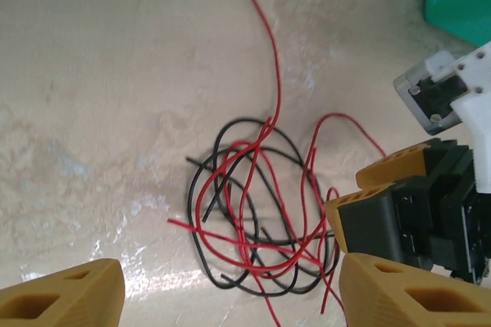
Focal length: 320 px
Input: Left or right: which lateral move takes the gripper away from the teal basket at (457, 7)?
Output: Left
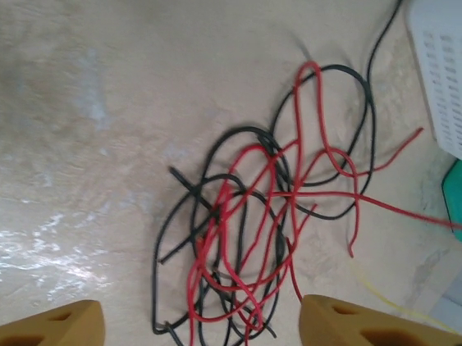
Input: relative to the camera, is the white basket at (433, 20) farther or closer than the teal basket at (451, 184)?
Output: Closer
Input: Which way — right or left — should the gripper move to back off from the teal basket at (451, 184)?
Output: Left
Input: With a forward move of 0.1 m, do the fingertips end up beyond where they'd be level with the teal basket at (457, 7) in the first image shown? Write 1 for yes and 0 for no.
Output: 0
